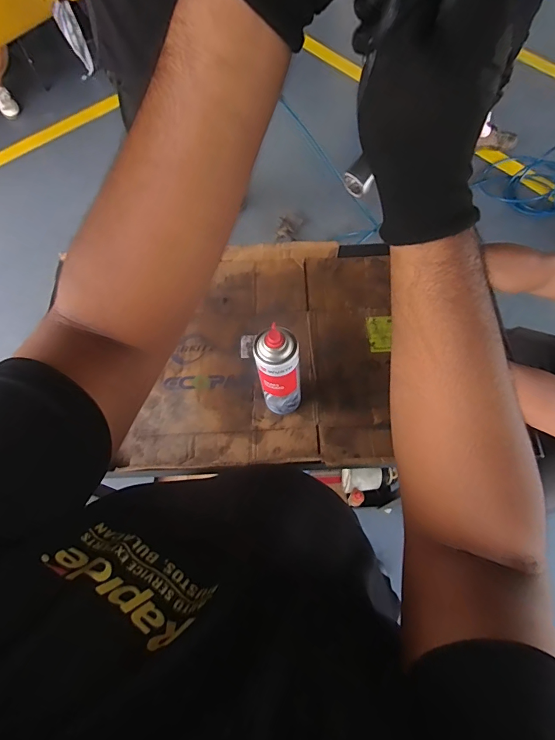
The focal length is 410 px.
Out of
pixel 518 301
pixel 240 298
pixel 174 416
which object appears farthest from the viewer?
pixel 518 301

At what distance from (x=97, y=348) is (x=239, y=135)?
0.160 m

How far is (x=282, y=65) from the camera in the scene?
0.224 meters

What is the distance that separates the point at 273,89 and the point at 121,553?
28.1 cm

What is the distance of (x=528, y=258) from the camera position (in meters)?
0.817

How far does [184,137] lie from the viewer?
0.223 metres

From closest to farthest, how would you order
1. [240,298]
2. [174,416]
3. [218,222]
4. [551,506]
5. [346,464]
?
[218,222]
[346,464]
[174,416]
[240,298]
[551,506]

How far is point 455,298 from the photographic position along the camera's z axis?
0.236m

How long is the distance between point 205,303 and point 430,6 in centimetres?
69.5

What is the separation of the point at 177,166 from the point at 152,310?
96 mm

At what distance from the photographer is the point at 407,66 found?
0.201 metres

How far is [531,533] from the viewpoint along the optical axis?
10.36 inches

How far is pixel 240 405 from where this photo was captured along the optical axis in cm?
75.3

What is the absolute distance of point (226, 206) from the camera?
0.856 feet

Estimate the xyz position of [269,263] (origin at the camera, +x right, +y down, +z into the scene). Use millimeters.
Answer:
(-18, -230, 877)

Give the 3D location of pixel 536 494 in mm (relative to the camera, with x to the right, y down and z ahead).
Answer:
(167, 80, 263)

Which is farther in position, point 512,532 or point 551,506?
point 551,506

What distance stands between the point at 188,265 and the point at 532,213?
2282 millimetres

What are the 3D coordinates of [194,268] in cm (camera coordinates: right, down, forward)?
(-5.7, -7.0, 27.9)

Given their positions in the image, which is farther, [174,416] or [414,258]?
[174,416]

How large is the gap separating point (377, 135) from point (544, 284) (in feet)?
2.708

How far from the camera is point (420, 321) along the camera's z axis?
246 millimetres

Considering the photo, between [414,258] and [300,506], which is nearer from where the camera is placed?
[414,258]
